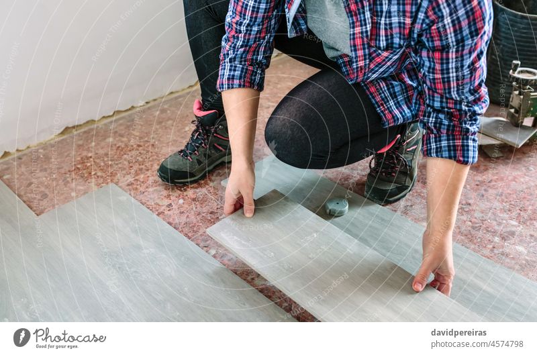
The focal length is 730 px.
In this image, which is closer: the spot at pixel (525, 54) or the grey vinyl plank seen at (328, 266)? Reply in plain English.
The grey vinyl plank seen at (328, 266).
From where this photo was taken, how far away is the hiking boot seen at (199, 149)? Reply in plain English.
Maybe 1.67 metres.
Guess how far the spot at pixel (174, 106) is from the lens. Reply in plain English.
Close to 1.96 metres.
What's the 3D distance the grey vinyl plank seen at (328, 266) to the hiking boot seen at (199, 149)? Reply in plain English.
Somewhere around 0.50 metres.
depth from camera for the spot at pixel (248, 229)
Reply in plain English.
Approximately 1.38 metres.
